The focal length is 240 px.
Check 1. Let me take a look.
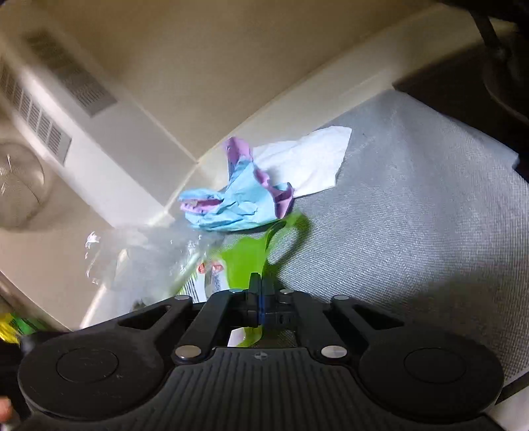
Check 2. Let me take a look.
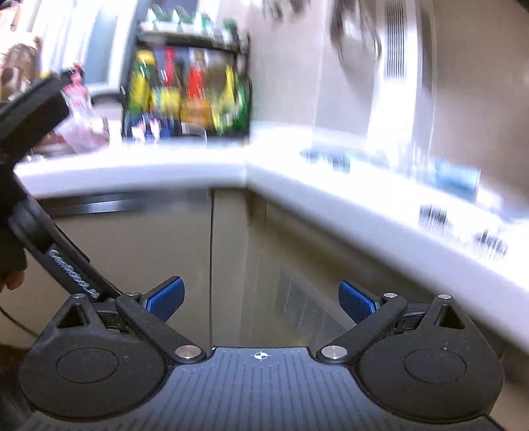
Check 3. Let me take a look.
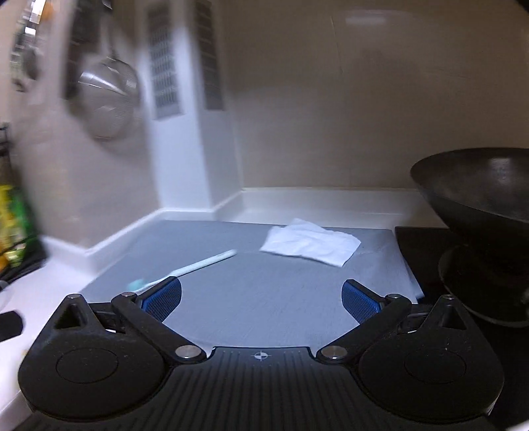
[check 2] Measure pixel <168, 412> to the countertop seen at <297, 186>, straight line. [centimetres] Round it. 27
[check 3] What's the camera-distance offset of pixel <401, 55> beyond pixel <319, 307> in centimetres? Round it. 10
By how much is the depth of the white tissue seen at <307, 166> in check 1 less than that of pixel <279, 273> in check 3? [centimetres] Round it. 13
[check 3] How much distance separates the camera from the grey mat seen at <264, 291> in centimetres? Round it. 32
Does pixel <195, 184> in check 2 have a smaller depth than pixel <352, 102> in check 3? yes
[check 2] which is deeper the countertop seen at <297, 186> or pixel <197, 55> pixel <197, 55>
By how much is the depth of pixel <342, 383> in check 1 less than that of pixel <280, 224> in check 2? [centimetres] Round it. 32
